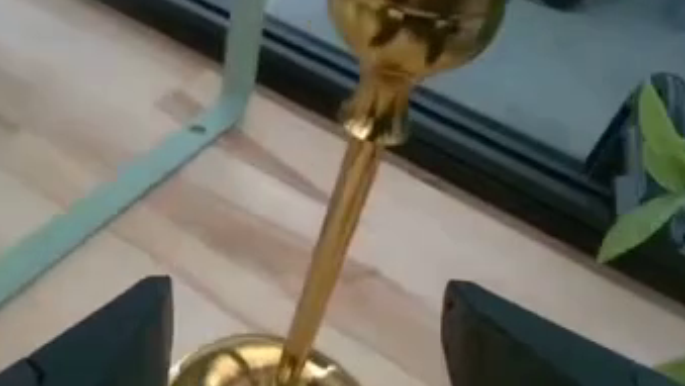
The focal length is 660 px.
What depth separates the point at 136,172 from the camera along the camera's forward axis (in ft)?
0.792

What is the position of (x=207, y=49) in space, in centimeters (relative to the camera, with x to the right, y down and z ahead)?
(-6.5, -6.8, 30.7)

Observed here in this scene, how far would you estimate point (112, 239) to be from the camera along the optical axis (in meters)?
0.216

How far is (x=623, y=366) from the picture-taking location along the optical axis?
78 mm

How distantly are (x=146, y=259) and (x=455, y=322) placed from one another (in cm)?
13.9

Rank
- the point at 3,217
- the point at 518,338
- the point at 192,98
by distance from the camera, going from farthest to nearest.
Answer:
the point at 192,98 > the point at 3,217 > the point at 518,338

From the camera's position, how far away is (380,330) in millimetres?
216

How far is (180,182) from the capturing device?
0.800 feet

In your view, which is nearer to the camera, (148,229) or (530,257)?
(148,229)

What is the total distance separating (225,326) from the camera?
7.98 inches

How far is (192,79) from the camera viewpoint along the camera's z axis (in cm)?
29.3

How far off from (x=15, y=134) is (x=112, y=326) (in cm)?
19.1

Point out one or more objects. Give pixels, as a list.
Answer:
- gold candle holder [352, 211]

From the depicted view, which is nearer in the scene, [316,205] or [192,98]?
[316,205]

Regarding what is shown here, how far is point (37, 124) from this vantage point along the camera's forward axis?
0.814ft

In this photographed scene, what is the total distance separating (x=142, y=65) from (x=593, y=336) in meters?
0.213

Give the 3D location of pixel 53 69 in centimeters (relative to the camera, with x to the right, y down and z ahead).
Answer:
(-12.7, -5.4, 27.5)
